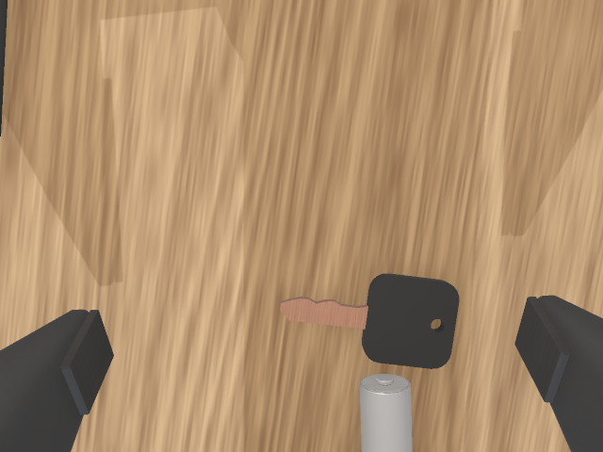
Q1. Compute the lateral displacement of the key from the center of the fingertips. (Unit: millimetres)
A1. right: 23 millimetres

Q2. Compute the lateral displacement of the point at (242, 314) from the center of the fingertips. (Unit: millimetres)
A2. left: 20 millimetres

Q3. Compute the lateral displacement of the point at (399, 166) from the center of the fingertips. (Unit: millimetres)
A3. right: 25 millimetres

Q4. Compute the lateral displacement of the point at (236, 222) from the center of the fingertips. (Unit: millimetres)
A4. left: 21 millimetres

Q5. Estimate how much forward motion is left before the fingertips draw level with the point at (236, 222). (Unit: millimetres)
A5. 25 millimetres

